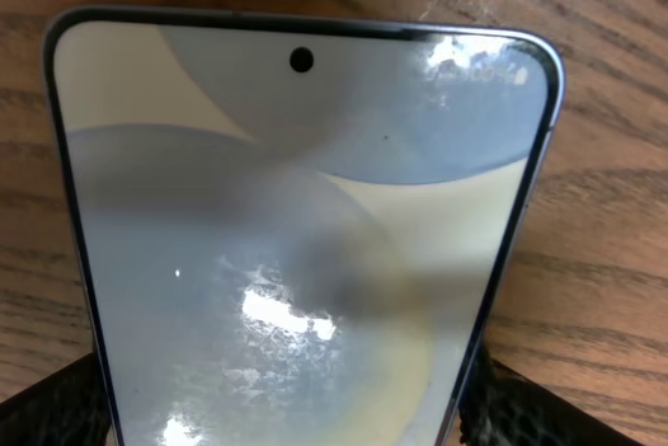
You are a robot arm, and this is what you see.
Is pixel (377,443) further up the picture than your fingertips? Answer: no
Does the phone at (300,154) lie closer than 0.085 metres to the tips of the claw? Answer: yes
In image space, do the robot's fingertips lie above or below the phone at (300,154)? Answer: below
